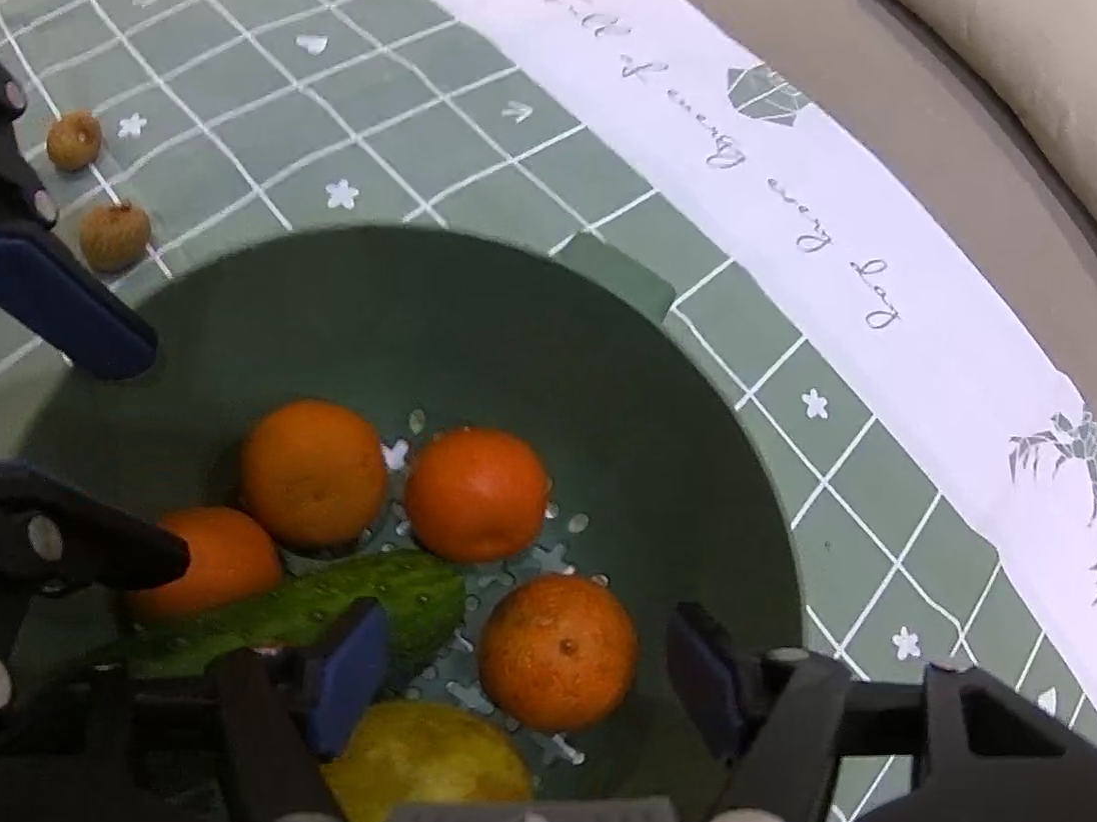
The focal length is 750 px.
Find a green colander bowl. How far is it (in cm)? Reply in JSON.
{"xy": [701, 465], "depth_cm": 20.2}
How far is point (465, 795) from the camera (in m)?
0.159
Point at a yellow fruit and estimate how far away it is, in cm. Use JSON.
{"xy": [430, 765], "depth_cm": 16.1}
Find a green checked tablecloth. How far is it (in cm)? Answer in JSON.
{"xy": [300, 95], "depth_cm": 30.1}
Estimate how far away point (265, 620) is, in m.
0.162
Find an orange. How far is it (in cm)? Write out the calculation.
Position in the image: (560, 650)
Endpoints: (516, 720), (603, 586)
Size in the image = √((603 - 516)² + (720 - 586)²) = 160 px
True size ≈ 4.6 cm
Distance = focal length × true size / size in the image = 750 × 4.6 / 160 = 21.6 cm
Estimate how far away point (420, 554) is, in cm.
21.7
